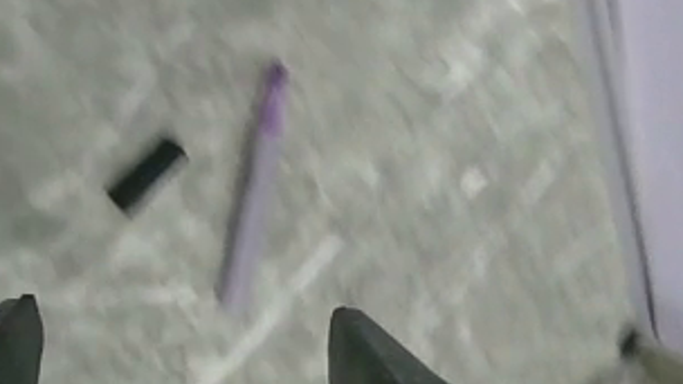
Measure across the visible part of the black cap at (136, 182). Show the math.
Physical size: about 3.2 cm
Endpoints: (115, 205), (175, 142)
Size in the image = sqrt((175 - 115)^2 + (205 - 142)^2) = 87 px
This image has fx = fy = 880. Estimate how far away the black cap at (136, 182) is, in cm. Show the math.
Distance = focal length * physical size / size in the image = 880 * 3.2 / 87 = 32.4 cm
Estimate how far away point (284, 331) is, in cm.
39.3
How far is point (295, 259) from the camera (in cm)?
38.2
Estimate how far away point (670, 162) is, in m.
0.525
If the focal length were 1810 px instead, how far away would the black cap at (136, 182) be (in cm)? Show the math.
Distance = focal length * physical size / size in the image = 1810 * 3.2 / 87 = 66.6 cm
